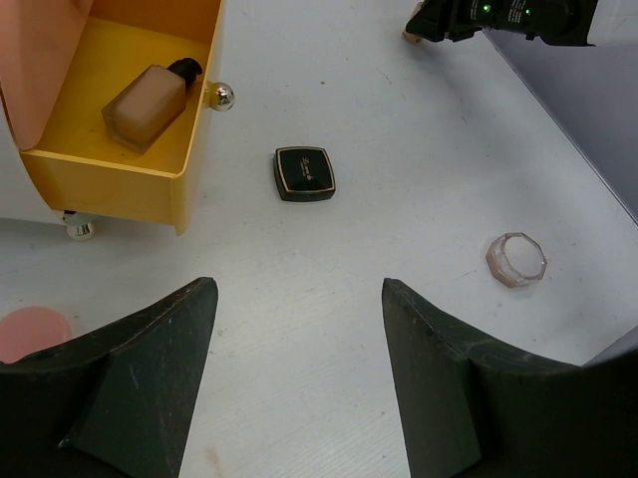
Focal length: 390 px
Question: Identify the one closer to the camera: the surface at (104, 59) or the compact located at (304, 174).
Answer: The surface at (104, 59)

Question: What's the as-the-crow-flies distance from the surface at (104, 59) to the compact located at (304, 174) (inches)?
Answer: 8.8 in

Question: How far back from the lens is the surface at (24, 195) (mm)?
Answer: 250 mm

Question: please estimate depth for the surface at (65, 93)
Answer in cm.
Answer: 32.1 cm

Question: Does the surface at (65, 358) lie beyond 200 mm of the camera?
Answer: No

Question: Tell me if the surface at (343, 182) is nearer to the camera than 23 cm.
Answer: No

